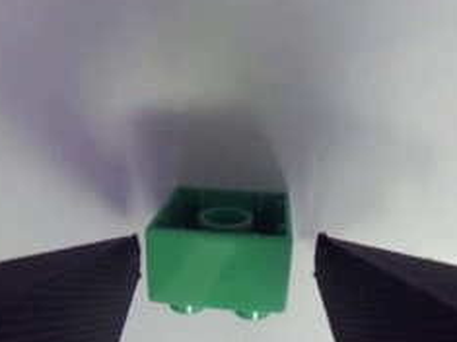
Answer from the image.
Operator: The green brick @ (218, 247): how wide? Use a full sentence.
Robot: In reality, the green brick @ (218, 247) is 1.2 inches wide.
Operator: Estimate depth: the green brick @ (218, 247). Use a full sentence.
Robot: The estimated depth of the green brick @ (218, 247) from the camera is 3.6 inches.
